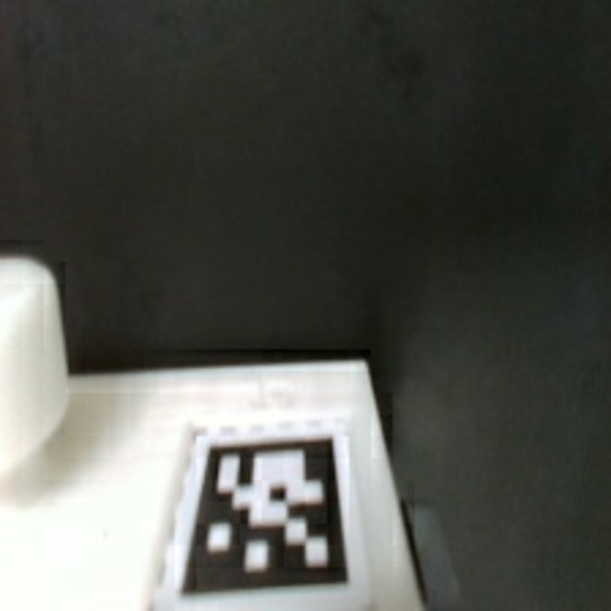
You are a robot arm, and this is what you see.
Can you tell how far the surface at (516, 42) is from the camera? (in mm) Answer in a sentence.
The distance between the camera and the surface at (516, 42) comes out to 79 millimetres.
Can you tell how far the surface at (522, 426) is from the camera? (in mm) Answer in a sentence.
The distance between the camera and the surface at (522, 426) comes out to 95 millimetres.
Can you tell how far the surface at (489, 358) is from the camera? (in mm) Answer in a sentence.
The distance between the camera and the surface at (489, 358) comes out to 91 millimetres.
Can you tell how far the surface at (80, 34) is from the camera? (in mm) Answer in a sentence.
The distance between the camera and the surface at (80, 34) comes out to 74 millimetres.
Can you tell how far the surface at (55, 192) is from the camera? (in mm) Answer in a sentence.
The distance between the camera and the surface at (55, 192) comes out to 79 millimetres.
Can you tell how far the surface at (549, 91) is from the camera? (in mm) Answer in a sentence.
The distance between the camera and the surface at (549, 91) comes out to 81 millimetres.
